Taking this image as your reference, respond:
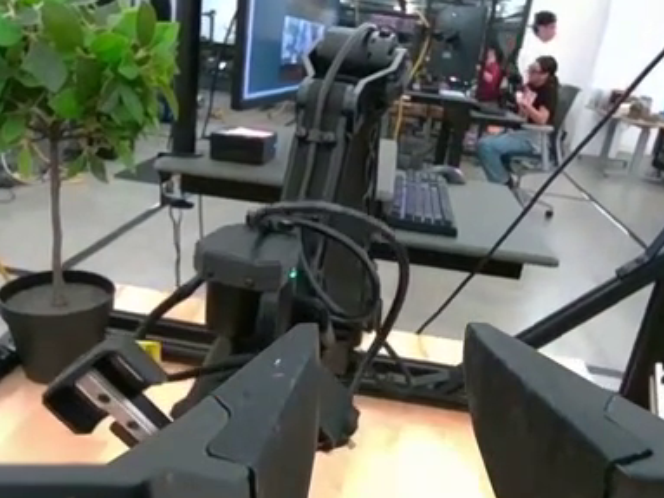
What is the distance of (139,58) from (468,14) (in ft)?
11.328

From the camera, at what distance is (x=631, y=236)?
4.386 m

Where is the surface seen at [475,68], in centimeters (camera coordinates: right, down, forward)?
(92.7, -116.0, 359.9)

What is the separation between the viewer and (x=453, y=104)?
11.148 ft

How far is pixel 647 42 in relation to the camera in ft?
17.250

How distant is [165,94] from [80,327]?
0.895 feet

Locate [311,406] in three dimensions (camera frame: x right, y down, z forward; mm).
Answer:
(-3, 25, 90)

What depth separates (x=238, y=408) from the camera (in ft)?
0.231

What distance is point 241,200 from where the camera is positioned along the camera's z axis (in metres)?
1.091

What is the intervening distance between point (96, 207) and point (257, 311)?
376.0 centimetres

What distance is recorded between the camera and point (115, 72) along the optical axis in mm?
487

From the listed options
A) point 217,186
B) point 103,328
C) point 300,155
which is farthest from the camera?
point 217,186

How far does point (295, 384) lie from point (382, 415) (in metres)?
0.608

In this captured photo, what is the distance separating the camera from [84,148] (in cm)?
55.0

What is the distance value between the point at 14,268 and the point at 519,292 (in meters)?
2.650

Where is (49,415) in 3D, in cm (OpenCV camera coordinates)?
(-29.6, 17.4, 58.9)

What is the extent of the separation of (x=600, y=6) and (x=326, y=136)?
586.9cm

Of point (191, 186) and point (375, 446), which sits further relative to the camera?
point (191, 186)

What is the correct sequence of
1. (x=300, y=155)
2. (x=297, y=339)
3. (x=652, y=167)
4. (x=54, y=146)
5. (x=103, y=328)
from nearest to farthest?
(x=297, y=339) < (x=300, y=155) < (x=54, y=146) < (x=103, y=328) < (x=652, y=167)

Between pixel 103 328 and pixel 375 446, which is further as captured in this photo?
pixel 103 328

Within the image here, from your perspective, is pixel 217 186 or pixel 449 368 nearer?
pixel 449 368

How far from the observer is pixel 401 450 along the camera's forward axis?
0.603 m

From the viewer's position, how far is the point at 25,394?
24.31 inches
